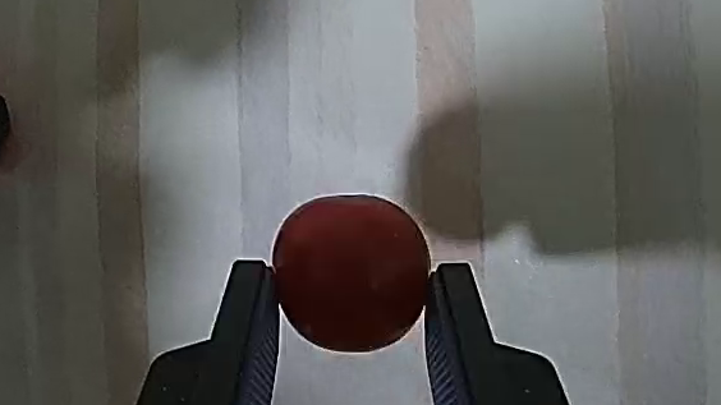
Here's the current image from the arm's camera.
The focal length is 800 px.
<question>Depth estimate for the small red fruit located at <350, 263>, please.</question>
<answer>Looks like 11.0 cm.</answer>
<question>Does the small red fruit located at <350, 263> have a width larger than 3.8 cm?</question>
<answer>No.</answer>
